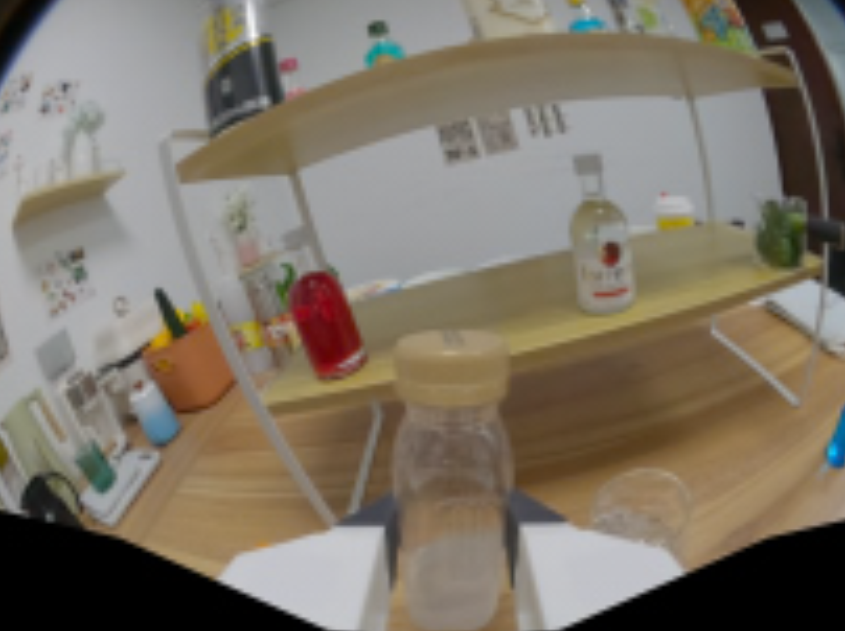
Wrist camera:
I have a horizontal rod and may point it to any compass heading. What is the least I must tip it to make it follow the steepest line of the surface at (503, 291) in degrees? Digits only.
1

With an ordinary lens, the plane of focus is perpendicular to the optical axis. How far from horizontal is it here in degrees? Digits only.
70

